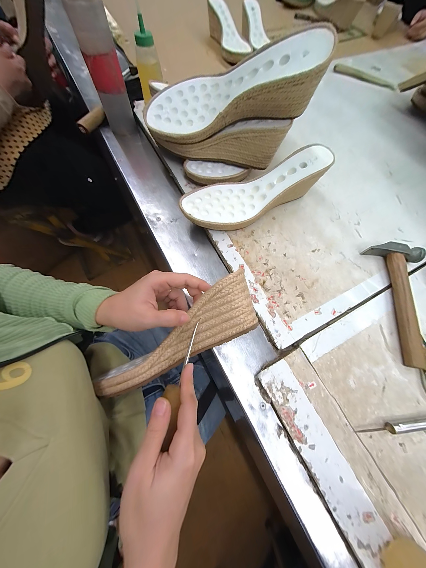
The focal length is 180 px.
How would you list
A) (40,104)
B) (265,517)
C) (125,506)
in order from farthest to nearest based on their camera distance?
1. (265,517)
2. (40,104)
3. (125,506)

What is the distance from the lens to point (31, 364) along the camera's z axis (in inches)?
6.34

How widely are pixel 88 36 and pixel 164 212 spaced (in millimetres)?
305

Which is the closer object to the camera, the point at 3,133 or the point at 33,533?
the point at 33,533

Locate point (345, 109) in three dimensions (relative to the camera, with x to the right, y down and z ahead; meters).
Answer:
(0.352, -0.462, 0.485)

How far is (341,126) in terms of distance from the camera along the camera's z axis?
0.46 meters

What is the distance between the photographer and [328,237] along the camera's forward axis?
335mm

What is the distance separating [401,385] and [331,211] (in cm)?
30.2

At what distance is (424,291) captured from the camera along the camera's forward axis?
30.9cm

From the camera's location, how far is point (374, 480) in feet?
0.70

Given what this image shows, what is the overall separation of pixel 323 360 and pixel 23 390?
0.33 meters

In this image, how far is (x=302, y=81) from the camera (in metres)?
0.22

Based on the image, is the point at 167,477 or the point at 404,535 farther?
the point at 404,535

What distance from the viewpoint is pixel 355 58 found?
0.59 metres

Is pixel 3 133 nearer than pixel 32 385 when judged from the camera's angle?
No

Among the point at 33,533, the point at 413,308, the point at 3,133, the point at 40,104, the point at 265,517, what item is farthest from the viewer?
the point at 265,517

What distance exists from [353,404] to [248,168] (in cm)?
41.0

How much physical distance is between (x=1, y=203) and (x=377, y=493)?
1.09 meters

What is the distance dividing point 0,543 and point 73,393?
0.08 m

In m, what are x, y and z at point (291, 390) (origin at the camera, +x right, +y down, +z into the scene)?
(0.104, 0.141, 0.243)

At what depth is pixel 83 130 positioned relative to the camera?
0.42 m

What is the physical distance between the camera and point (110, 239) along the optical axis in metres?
1.03

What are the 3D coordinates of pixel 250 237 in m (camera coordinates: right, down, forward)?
(0.066, -0.082, 0.325)
